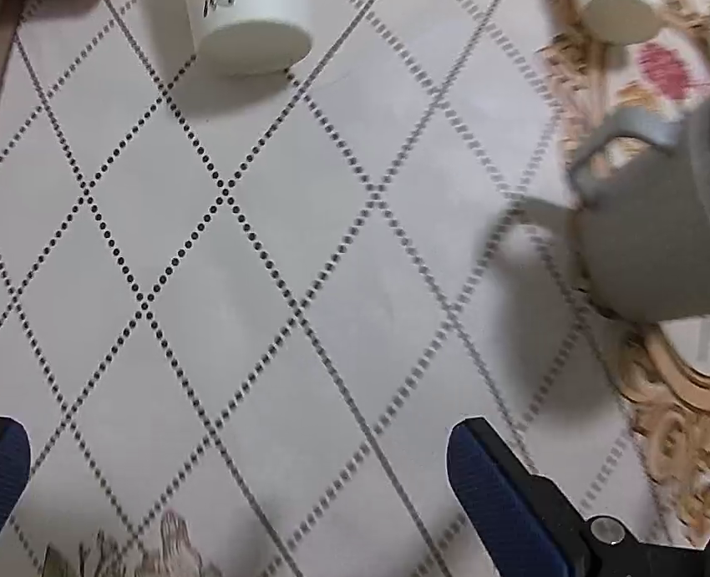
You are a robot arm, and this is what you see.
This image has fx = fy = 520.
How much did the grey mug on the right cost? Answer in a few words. Can't tell from the photo.
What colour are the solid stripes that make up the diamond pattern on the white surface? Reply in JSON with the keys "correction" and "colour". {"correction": "The diamond pattern is made of dotted lines, not solid stripes.", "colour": "dark grey or black"}
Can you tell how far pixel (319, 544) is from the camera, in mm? 201
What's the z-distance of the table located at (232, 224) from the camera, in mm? 217
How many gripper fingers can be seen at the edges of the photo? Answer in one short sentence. Two gripper fingers can be seen.
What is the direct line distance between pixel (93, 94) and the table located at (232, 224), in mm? 102
